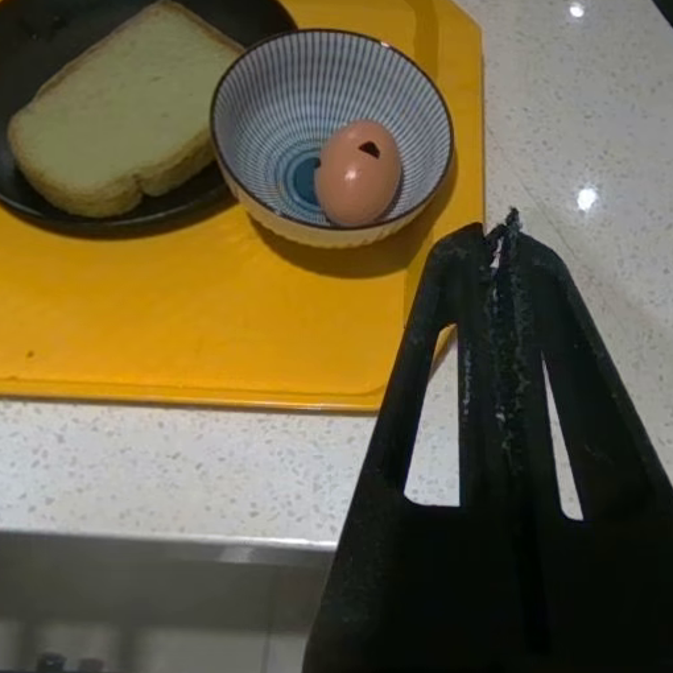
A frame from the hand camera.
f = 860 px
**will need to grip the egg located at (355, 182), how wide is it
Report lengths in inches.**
1.6 in

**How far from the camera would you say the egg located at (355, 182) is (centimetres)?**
40.2 cm

